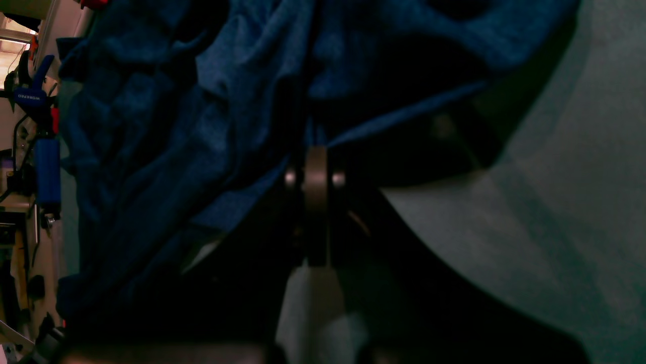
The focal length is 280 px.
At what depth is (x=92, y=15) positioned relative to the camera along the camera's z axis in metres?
0.403

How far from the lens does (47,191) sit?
475mm

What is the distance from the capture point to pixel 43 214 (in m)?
0.508

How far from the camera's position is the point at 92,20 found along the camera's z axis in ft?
1.330

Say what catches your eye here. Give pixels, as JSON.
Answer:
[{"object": "t-shirt", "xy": [177, 127]}]

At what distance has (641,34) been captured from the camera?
67mm

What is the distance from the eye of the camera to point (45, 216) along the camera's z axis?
0.503 meters
